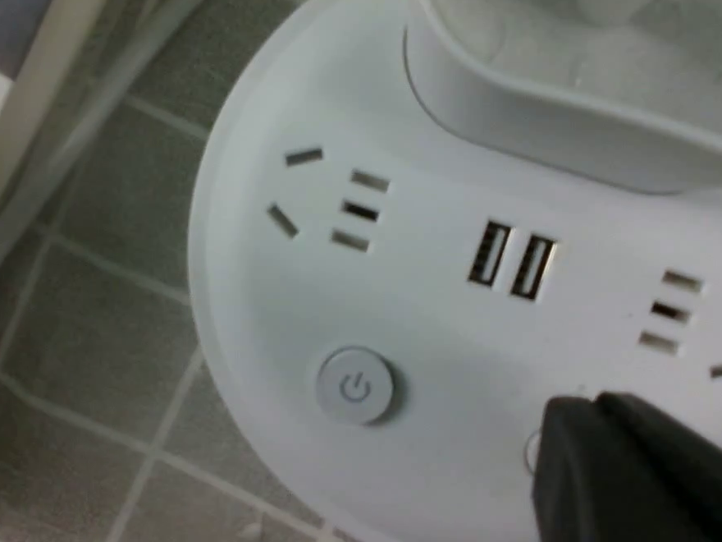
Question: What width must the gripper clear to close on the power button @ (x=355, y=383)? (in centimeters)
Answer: Somewhere near 1.5 cm.

